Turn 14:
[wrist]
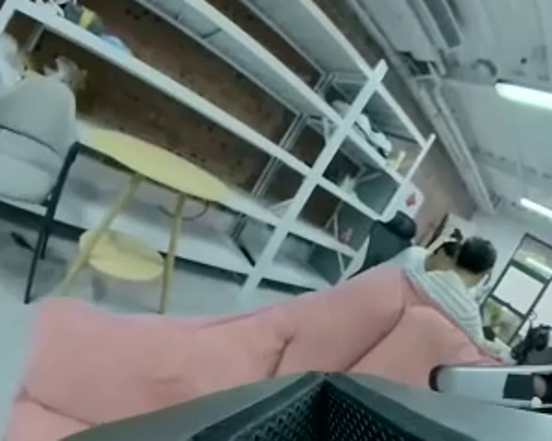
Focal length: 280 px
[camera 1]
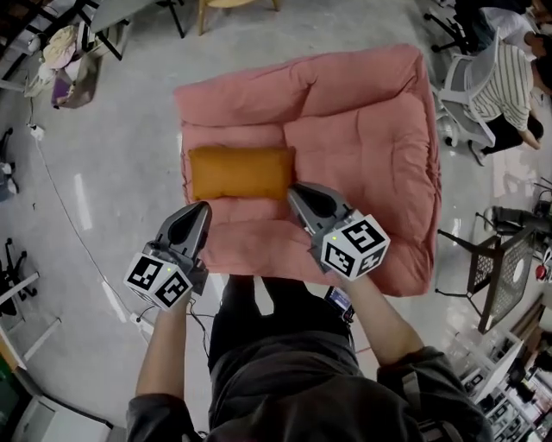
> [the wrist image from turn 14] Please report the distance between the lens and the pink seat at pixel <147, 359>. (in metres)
About 0.37 metres
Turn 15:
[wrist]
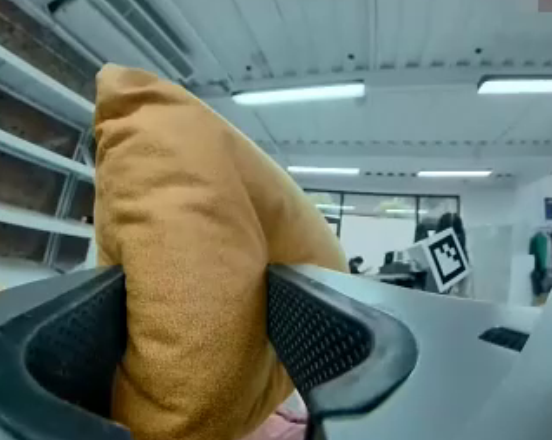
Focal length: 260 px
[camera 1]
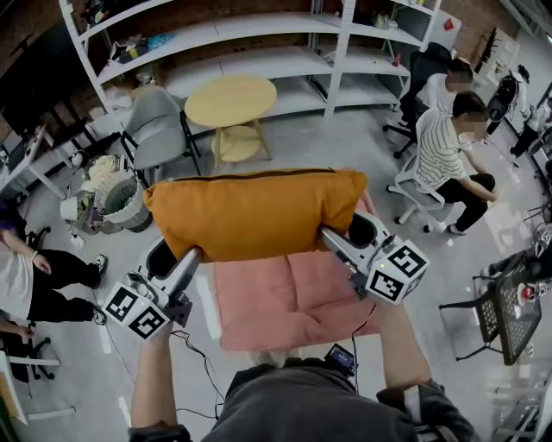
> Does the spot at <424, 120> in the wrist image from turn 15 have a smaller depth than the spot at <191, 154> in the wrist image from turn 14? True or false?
False
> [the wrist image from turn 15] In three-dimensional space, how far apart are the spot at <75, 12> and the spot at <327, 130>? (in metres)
About 3.44 metres
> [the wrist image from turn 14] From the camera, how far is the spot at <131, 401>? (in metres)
About 0.34 metres
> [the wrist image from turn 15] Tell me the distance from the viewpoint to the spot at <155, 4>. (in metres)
About 1.44 metres
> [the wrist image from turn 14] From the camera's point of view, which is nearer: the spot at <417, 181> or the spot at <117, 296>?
The spot at <117, 296>
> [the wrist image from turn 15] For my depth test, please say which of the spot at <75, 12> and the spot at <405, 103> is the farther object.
The spot at <405, 103>
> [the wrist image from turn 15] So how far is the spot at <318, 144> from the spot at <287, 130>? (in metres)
About 0.67 metres
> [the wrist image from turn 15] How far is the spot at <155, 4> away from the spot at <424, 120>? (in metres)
About 3.36 metres
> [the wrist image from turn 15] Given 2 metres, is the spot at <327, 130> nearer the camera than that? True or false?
False
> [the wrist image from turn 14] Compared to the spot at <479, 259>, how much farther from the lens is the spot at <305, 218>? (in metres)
About 1.73 metres
